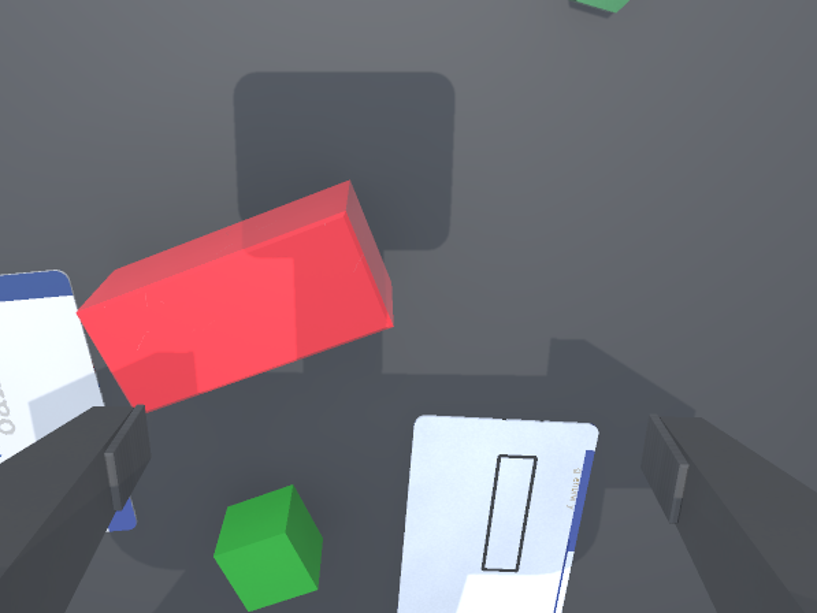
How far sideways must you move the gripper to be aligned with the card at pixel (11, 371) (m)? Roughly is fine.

left: 0.11 metres

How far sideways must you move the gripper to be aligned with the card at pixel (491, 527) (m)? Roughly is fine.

right: 0.03 metres

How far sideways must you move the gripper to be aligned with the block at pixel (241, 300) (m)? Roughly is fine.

left: 0.04 metres

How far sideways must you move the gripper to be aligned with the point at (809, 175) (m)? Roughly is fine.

right: 0.10 metres

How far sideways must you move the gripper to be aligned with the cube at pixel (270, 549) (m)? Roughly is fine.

left: 0.03 metres

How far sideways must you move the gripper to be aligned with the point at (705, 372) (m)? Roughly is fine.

right: 0.09 metres

